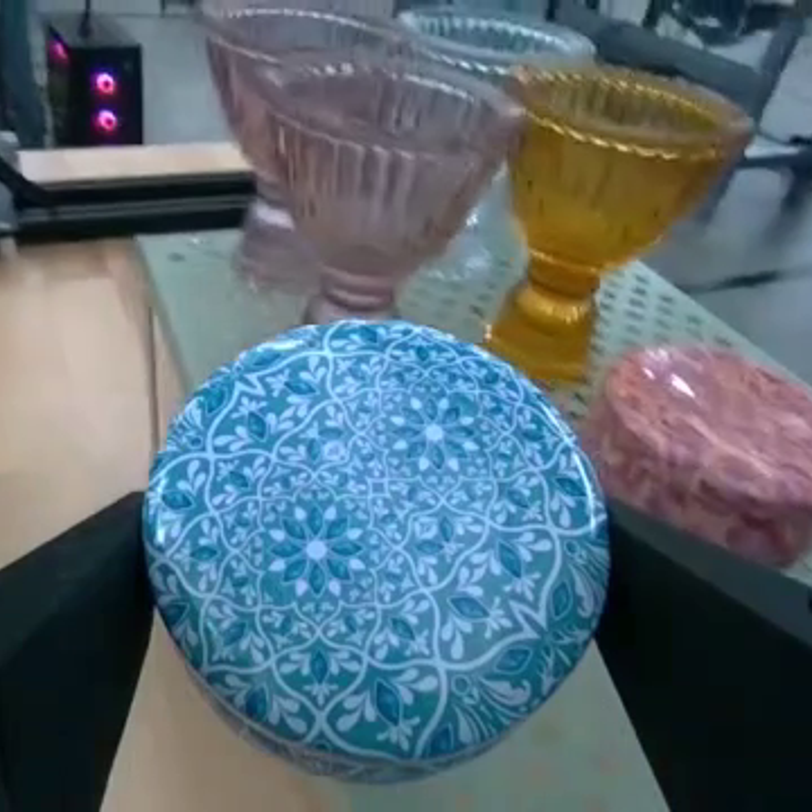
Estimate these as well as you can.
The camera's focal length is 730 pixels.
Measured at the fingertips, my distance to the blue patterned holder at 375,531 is 19mm.
